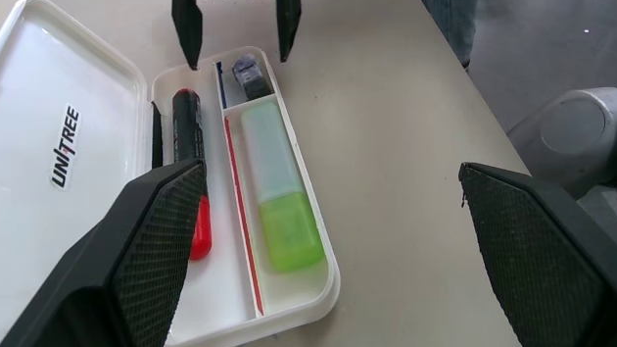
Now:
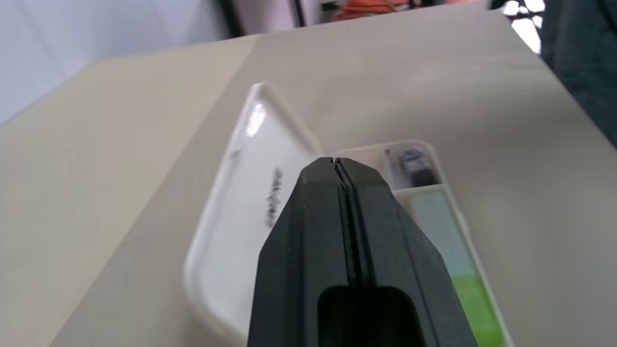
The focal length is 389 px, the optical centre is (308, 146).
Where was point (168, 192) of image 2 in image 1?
out of view
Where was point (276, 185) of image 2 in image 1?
[69, 130]
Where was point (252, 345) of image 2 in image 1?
on the gripper
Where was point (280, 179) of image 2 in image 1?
[74, 121]
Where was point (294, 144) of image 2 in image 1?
[100, 70]
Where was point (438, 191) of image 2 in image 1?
[270, 102]
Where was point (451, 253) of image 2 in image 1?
[280, 169]
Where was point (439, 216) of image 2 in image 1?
[270, 130]
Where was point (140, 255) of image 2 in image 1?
out of view
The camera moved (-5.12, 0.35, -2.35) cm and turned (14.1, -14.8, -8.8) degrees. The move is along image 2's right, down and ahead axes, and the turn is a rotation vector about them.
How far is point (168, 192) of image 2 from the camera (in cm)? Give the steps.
In image 1: out of view, so can't triangulate
Depth by eye: about 36.3 cm
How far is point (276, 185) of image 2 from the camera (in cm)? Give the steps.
In image 1: (69, 130)
Lens distortion: small
Corrected for the turn = (69, 130) rotated by (-14.1, 14.8, 8.8) degrees = (187, 198)
Shift in x = 187 - 276 = -89 px
Pixels from centre = 187 - 308 = -121 px
Depth = (focal length * move right - pixels from centre * move ahead) / shift = (389 * (-5.12) - (-121) * (-2.35)) / (-89) = (-1991.68 - 284.35) / (-89) = -2276.03 / (-89) = 25.6 cm
